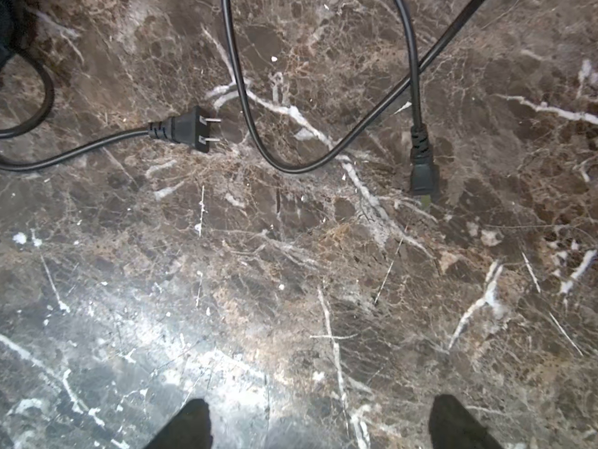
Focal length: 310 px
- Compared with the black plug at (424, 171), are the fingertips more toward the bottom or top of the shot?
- bottom
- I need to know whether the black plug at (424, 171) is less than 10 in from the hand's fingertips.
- yes
